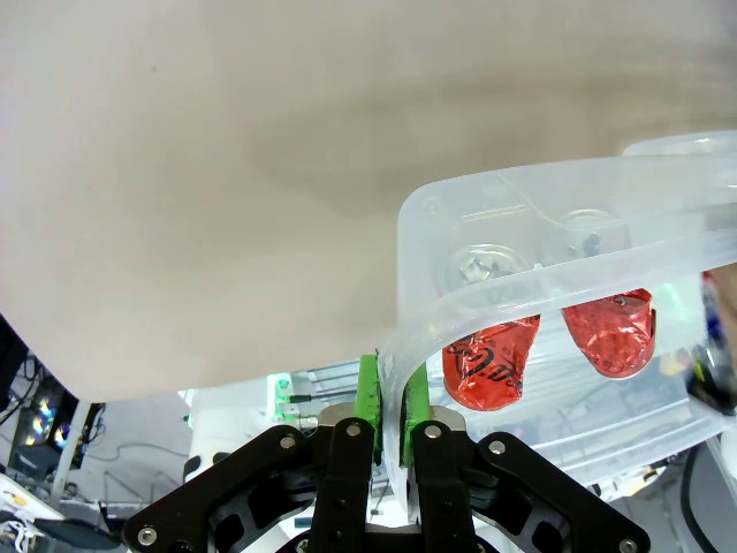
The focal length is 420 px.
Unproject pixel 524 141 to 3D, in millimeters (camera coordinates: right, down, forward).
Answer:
(125, -113, 305)

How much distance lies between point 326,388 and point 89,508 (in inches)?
134.52

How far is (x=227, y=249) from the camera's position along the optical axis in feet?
1.133

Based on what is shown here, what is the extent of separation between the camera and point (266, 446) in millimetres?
103

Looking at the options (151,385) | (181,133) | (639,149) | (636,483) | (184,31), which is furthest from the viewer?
(636,483)

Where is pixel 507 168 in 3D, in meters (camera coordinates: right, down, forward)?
(0.110, -0.090, 0.312)

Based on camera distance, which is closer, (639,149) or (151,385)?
(639,149)

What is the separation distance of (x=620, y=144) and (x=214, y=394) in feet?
1.975

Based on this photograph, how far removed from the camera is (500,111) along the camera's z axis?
0.288 m

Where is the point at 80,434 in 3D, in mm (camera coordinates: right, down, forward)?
(-1194, 630, 1358)

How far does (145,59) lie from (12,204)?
203 mm

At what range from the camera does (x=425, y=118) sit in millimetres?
289

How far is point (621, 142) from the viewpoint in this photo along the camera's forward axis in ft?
1.007

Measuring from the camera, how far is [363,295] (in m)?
0.392

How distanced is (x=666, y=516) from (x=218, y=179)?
3.024 meters

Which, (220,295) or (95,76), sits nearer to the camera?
(95,76)

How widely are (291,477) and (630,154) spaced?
36.9cm

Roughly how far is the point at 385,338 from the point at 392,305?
0.147 ft

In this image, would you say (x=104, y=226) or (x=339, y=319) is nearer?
(x=104, y=226)

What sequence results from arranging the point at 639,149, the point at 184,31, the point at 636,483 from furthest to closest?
the point at 636,483, the point at 639,149, the point at 184,31

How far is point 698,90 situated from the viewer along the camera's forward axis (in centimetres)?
27.1

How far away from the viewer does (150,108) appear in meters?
0.261

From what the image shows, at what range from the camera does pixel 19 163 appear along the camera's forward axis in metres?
0.263
